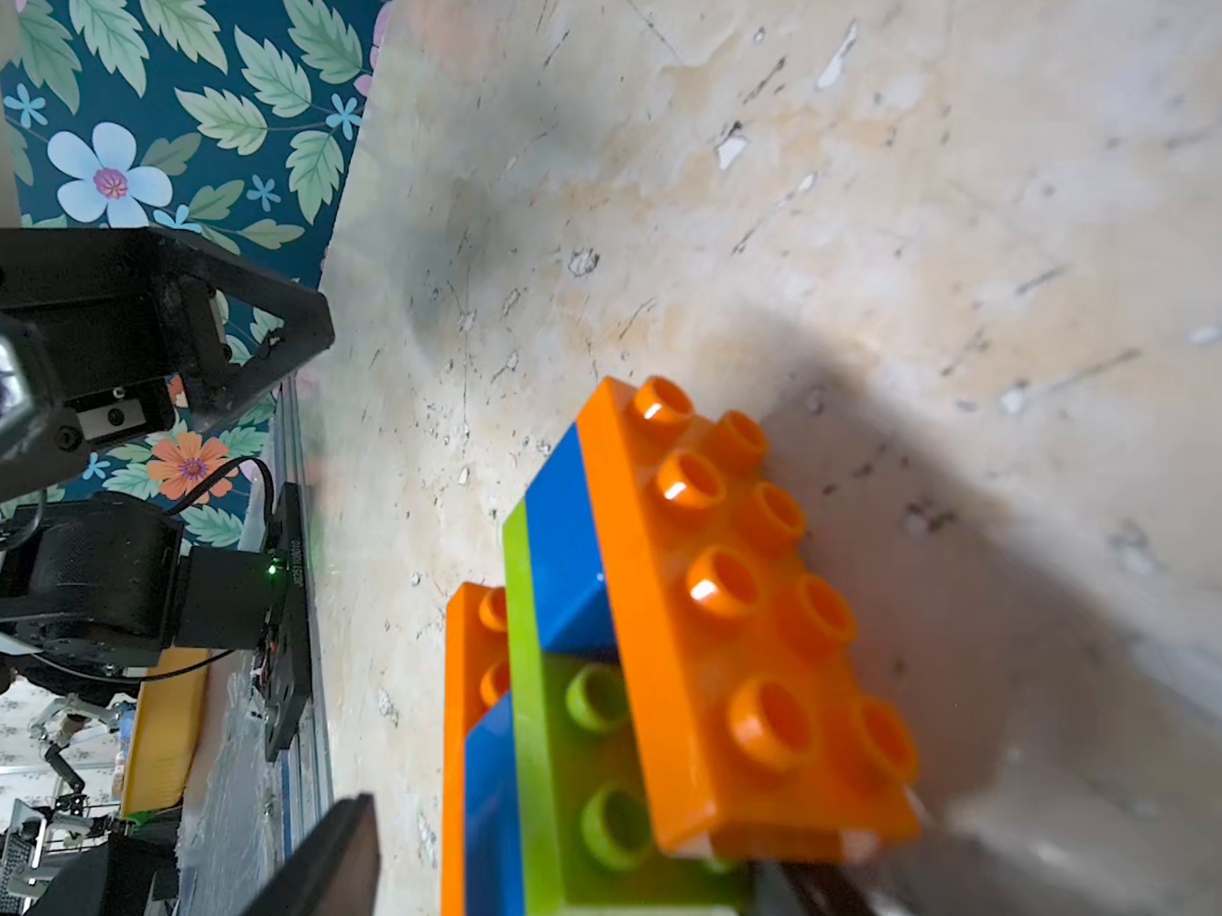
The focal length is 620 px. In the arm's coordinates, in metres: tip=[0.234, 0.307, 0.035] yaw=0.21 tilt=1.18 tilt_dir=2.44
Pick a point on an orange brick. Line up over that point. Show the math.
Orange brick: pixel (464, 637)
Going straight down, the gripper lands at: (538, 833)
Offset right in the image ≈ -0.010 m
Offset up in the image ≈ 0.028 m
Image right, in the arm's axes = (cos(yaw), sin(yaw)) = (cos(0.21), sin(0.21)) = (0.978, 0.208)
Image up, in the arm's axes = (-sin(yaw), cos(yaw)) = (-0.208, 0.978)
Move = offset right * image right + offset up * image up = -0.010 * (0.978, 0.208) + 0.028 * (-0.208, 0.978) = (-0.016, 0.025) m
Target = tip + move = (0.234, 0.307) + (-0.016, 0.025) = (0.218, 0.332) m
Distance to move = sqrt((-0.016)^2 + 0.025^2) = 0.030 m
Lined up before moving (within 0.02 m)? 0.030 >= 0.02, so no
